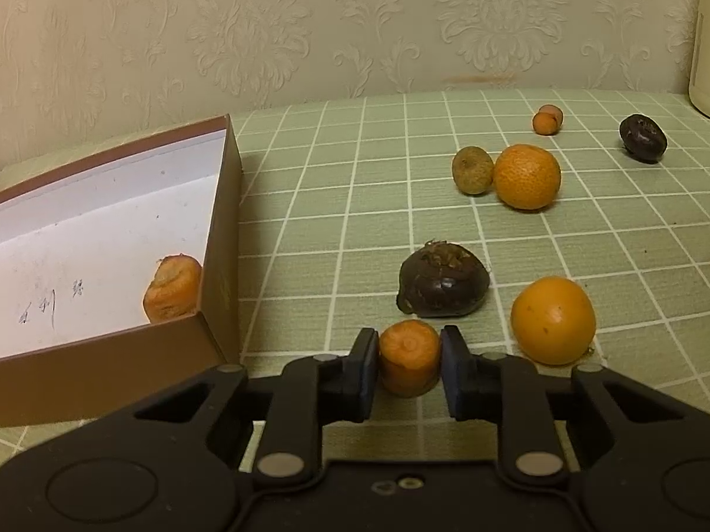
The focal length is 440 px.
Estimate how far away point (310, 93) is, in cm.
44.7
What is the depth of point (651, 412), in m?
0.076
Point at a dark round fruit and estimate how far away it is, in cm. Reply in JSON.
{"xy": [643, 138], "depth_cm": 28.2}
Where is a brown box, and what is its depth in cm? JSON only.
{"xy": [54, 259], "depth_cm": 23.6}
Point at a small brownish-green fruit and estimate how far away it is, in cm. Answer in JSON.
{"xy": [473, 166], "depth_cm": 25.4}
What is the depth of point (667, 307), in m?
0.180
